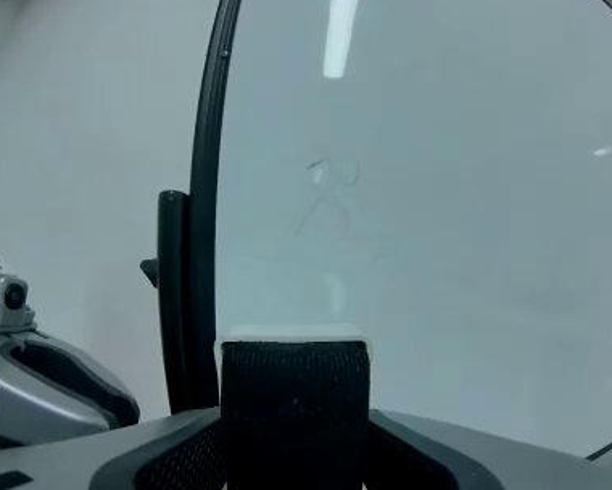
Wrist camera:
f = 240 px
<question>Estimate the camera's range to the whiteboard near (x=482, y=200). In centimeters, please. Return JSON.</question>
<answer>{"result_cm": 16.2}</answer>
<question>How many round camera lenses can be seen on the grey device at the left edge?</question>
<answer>one</answer>
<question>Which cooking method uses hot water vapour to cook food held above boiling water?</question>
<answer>steaming</answer>
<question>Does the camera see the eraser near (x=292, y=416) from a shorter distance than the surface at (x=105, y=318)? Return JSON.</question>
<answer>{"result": true}</answer>
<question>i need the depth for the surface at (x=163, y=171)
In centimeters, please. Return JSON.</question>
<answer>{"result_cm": 17.2}</answer>
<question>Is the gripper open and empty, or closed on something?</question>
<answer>closed on something</answer>
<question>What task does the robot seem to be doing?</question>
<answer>wiping marks off a whiteboard</answer>
